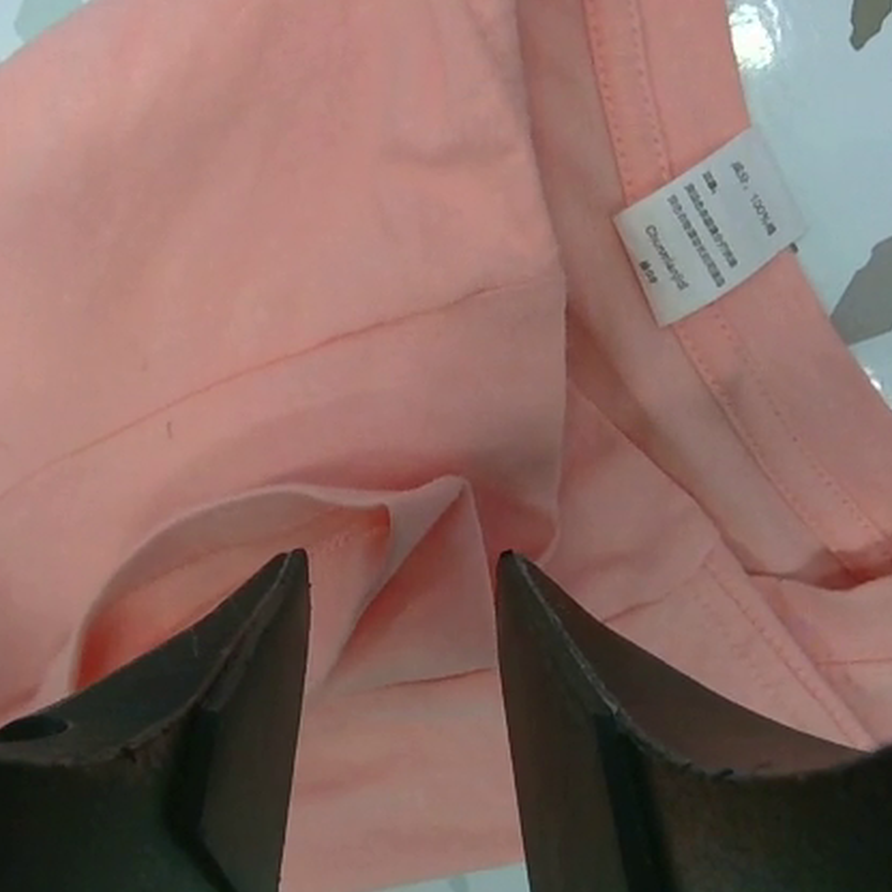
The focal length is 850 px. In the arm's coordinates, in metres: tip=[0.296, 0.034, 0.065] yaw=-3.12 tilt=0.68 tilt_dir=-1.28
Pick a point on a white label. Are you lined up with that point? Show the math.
White label: pixel (721, 221)
Going straight down, the gripper lands at: (423, 539)
Error right in the picture ≈ 0.056 m
Error up in the picture ≈ 0.062 m
Picture right, in the arm's axes = (cos(yaw), sin(yaw)) = (cos(-3.12), sin(-3.12)) = (-1.000, -0.022)
Picture up, in the arm's axes = (-sin(yaw), cos(yaw)) = (0.022, -1.000)
Move = error right * picture right + error up * picture up = 0.056 * (-1.000, -0.022) + 0.062 * (0.022, -1.000) = (-0.055, -0.063) m
New position = tip + move = (0.296, 0.034) + (-0.055, -0.063) = (0.241, -0.029) m
Length of the move = sqrt((-0.055)^2 + (-0.063)^2) = 0.084 m
Lined up (within 0.02 m)? 0.084 >= 0.02, so no
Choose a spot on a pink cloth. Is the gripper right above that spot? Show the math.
Pink cloth: pixel (249, 275)
Going straight down, the gripper lands at: (423, 539)
Error right in the picture ≈ -0.046 m
Error up in the picture ≈ 0.051 m
Picture right, in the arm's axes = (cos(yaw), sin(yaw)) = (cos(-3.12), sin(-3.12)) = (-1.000, -0.022)
Picture up, in the arm's axes = (-sin(yaw), cos(yaw)) = (0.022, -1.000)
Move = error right * picture right + error up * picture up = -0.046 * (-1.000, -0.022) + 0.051 * (0.022, -1.000) = (0.047, -0.050) m
New position = tip + move = (0.296, 0.034) + (0.047, -0.050) = (0.343, -0.016) m
Length of the move = sqrt(0.047^2 + (-0.050)^2) = 0.069 m
Lined up (within 0.02 m)? 0.069 >= 0.02, so no
